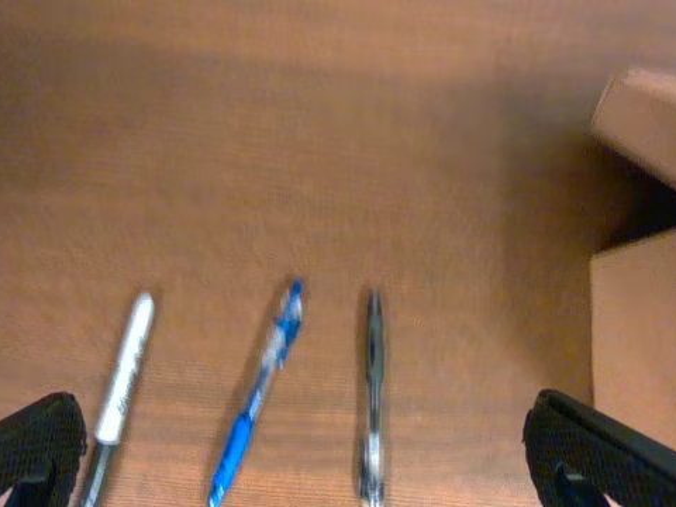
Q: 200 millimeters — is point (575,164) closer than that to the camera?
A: No
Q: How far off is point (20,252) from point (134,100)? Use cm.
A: Close to 12.7 centimeters.
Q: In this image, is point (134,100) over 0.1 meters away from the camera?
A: Yes
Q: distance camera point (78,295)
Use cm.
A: Close to 27.8 centimeters.
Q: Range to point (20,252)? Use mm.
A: 279 millimeters or so.
